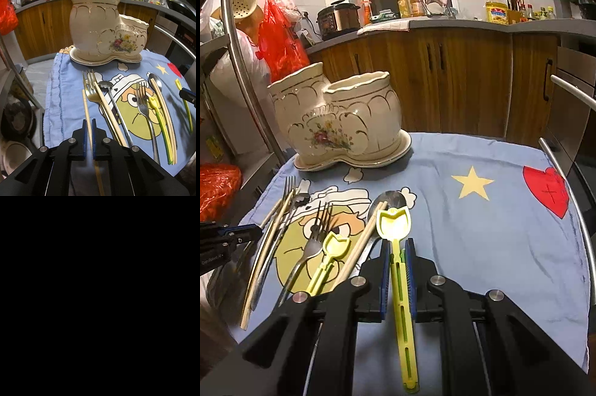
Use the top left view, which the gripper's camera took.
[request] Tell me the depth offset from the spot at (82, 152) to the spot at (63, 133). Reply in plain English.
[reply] Depth difference is 5.3 cm.
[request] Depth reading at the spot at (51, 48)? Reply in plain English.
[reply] Roughly 87.9 cm.
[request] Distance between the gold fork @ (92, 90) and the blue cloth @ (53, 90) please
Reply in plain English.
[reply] Best guess: 6.7 cm.
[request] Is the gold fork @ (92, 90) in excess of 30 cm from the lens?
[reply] no
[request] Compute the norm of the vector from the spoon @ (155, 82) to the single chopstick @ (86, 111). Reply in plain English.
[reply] About 17.3 cm.
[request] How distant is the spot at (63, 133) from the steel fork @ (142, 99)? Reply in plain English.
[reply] They're about 14.9 cm apart.
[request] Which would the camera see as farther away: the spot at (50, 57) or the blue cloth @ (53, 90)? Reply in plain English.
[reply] the spot at (50, 57)
